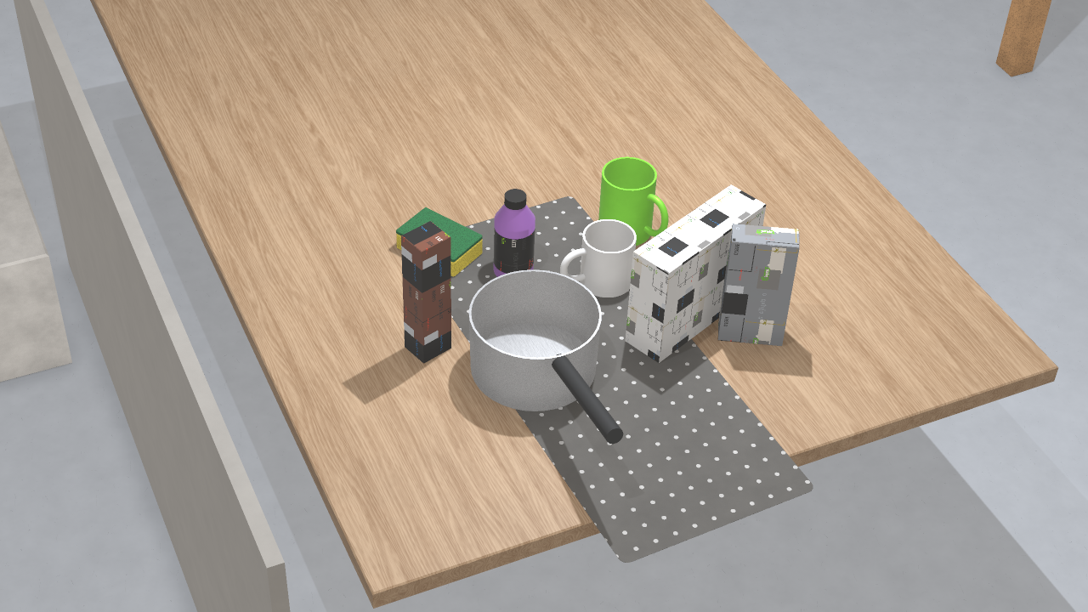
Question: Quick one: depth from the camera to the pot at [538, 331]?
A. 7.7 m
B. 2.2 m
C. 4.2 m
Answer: B.

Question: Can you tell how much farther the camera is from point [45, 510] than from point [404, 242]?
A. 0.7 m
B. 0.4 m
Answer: A.

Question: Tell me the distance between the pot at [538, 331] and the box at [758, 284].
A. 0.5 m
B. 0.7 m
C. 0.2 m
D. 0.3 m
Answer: D.

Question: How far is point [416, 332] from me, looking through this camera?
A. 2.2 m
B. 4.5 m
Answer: A.

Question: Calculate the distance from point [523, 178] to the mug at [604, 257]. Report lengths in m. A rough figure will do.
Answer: 0.3 m.

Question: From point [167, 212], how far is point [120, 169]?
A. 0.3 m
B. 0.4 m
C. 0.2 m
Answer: C.

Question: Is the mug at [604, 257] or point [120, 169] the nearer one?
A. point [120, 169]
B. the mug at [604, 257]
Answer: B.

